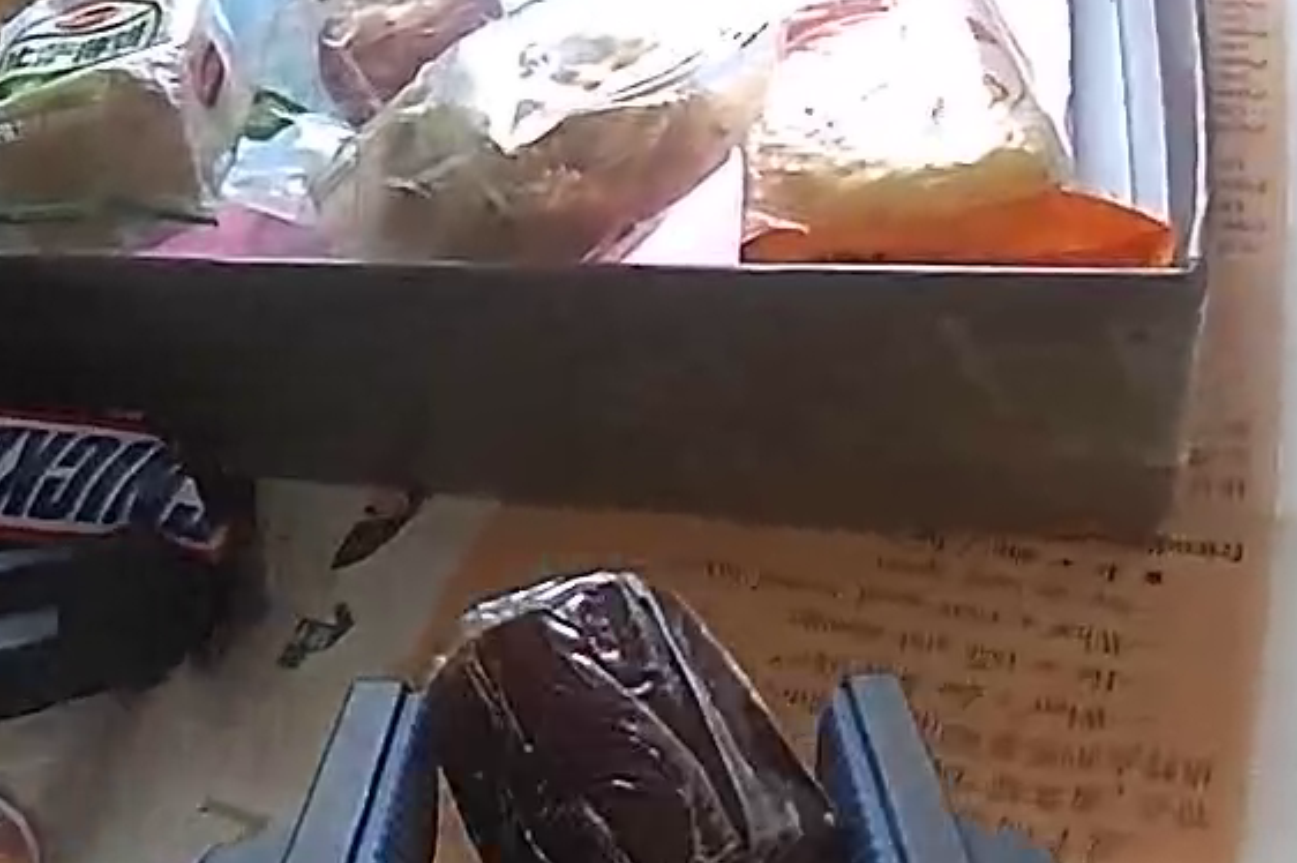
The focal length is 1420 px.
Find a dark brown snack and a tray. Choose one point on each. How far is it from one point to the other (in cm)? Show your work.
Dark brown snack: pixel (628, 785), depth ≈ 10.3 cm
Tray: pixel (873, 400), depth ≈ 15.4 cm
Gap in the image plane ≈ 3.8 cm
Depth gap = 15.4 − 10.3 = 5.1 cm
Distance = √(gap in the image plane² + depth gap²) = √(3.8² + 5.1²) = 6.4 cm
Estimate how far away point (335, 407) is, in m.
0.177
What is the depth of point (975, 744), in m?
0.145
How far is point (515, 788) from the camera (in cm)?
10.5
